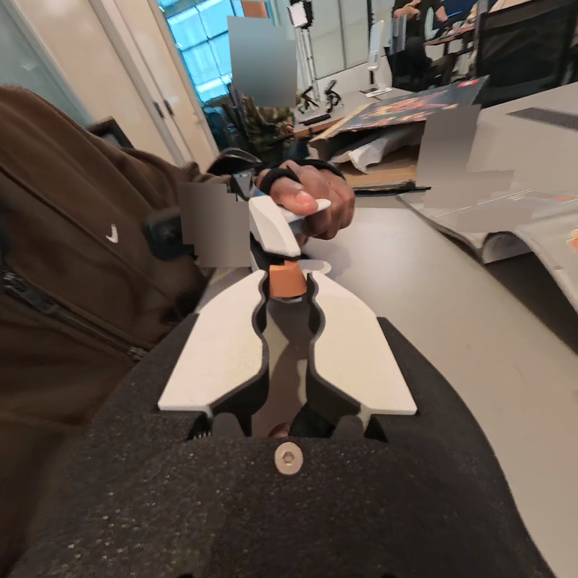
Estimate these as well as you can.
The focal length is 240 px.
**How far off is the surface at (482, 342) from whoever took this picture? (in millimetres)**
about 182 millimetres

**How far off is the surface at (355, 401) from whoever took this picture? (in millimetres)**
about 65 millimetres

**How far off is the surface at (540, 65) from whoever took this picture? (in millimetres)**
about 1420 millimetres

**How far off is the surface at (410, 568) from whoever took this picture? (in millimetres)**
about 38 millimetres

